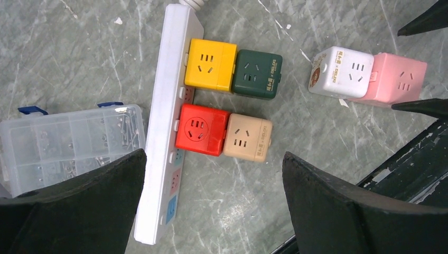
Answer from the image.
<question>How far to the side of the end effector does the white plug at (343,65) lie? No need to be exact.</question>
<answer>16 centimeters right</answer>
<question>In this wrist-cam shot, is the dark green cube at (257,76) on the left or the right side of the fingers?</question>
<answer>Right</answer>
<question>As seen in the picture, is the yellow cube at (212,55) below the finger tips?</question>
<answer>No</answer>
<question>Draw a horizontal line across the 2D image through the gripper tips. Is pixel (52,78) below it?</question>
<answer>No</answer>
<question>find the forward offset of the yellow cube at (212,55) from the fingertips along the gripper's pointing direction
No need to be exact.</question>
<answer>17 centimeters</answer>
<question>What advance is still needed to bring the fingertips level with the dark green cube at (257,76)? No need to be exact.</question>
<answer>15 centimeters</answer>
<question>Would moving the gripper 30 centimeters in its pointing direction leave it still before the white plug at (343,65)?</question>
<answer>No</answer>
